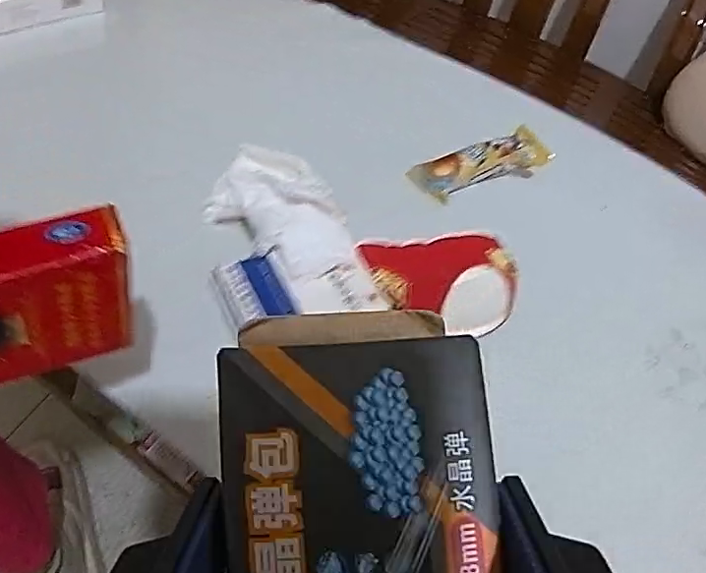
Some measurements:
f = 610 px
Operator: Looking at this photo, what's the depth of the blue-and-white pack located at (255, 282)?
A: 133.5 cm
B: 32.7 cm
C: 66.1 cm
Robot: B
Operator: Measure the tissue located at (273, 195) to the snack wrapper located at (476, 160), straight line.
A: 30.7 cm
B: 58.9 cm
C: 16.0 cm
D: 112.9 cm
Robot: C
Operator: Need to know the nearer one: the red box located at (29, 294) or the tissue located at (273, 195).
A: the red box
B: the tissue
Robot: A
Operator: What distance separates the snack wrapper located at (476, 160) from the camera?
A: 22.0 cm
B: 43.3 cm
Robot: B
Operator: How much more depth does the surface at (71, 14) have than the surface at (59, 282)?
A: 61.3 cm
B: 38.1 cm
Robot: B
